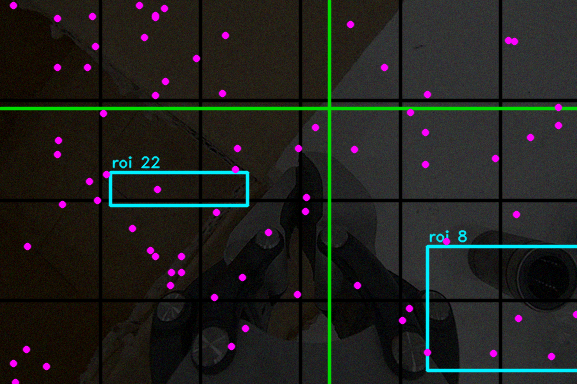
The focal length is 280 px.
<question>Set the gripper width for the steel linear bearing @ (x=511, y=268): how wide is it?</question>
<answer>About 4.8cm.</answer>
